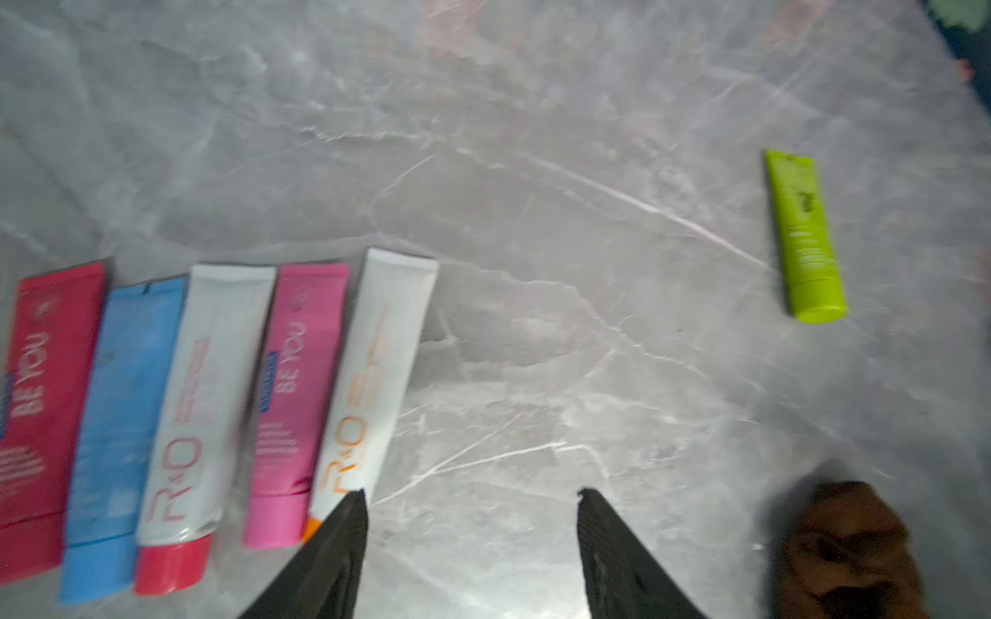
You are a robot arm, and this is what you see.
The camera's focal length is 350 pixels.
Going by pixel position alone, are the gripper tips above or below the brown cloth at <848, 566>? Above
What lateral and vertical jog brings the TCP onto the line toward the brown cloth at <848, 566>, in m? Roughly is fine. 0.23 right; 0.14 down
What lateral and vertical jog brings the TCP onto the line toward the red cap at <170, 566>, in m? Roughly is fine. 0.14 left; 0.08 down
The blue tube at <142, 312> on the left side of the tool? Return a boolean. True
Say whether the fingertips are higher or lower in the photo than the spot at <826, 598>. Higher
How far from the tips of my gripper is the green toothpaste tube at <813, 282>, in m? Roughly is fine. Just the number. 0.30
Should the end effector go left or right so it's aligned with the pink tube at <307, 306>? left
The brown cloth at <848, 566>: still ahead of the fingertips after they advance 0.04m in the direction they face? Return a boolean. True
